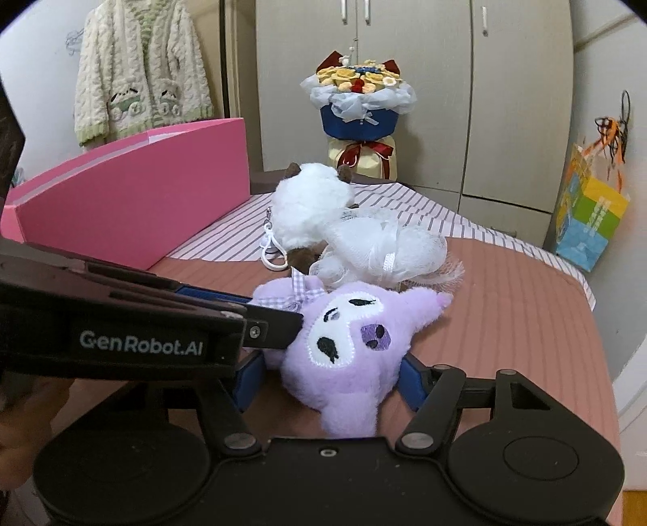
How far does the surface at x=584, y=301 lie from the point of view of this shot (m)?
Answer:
About 0.214 meters.
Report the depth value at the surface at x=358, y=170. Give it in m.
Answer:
About 0.736 meters.
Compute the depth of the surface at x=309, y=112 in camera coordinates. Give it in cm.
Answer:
About 87.5 centimeters.
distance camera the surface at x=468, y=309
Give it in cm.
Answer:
About 20.3 centimeters.
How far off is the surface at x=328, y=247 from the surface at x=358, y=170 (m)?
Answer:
About 0.606 meters.
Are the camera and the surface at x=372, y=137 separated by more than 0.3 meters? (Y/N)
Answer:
Y.
